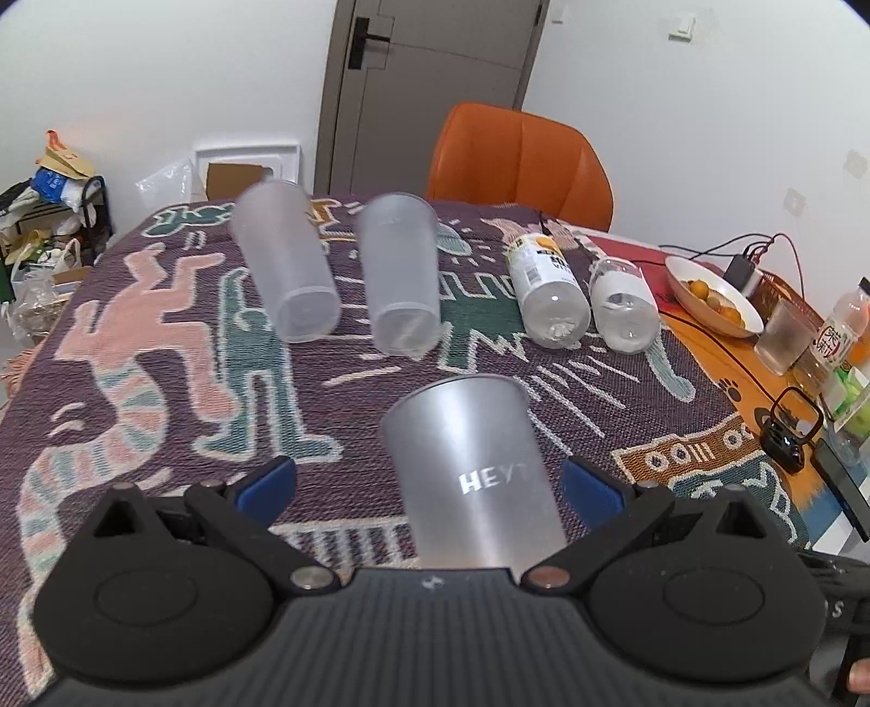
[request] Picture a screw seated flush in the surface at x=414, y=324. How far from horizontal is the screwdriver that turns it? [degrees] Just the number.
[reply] 0
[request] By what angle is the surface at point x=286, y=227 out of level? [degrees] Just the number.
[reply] 14
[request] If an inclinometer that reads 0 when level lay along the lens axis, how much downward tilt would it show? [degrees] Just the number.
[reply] 40
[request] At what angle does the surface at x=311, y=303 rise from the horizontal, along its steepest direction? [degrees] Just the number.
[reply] 89
